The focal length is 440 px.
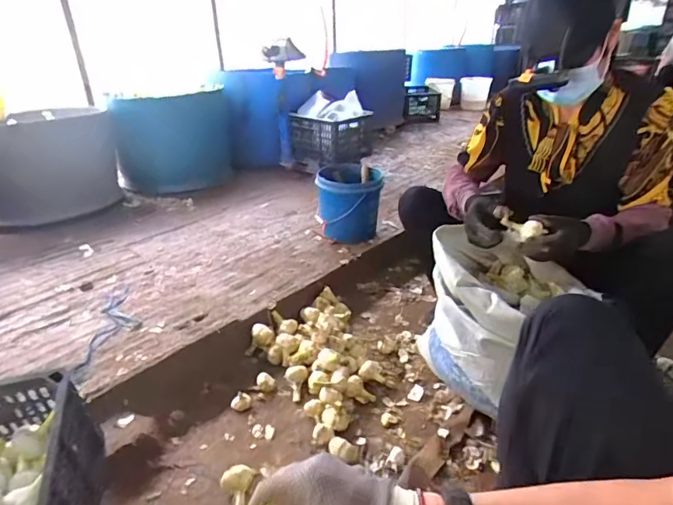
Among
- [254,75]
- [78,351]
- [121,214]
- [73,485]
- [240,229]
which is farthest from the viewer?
[254,75]

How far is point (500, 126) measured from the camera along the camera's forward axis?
43.71 inches

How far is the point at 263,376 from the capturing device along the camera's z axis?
1.140 metres

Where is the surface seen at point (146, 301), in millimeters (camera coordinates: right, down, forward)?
(-567, 145, 1315)

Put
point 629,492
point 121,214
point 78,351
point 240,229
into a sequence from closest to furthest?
point 629,492
point 78,351
point 240,229
point 121,214

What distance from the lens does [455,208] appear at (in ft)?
3.737

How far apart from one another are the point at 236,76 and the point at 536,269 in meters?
1.782

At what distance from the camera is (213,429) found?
1030mm

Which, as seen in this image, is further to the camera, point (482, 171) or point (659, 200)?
point (482, 171)

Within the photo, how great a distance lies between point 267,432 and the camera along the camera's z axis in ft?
3.266

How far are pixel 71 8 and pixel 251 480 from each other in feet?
7.608

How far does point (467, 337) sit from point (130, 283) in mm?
1063

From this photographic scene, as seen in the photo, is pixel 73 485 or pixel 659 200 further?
pixel 659 200

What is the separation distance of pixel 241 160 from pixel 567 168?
5.397ft

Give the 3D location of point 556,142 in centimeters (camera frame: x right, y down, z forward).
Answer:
(52.4, -26.1, 104.7)

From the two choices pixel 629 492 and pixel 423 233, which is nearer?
pixel 629 492

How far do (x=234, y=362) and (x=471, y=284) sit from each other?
0.697 meters

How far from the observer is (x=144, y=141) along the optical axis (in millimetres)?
1997

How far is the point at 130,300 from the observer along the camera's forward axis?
1316 millimetres

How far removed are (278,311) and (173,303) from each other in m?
0.312

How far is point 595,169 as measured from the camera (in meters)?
1.084

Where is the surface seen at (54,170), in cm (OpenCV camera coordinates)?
(-119.3, -34.7, 186.5)

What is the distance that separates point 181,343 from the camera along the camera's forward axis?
1122 millimetres
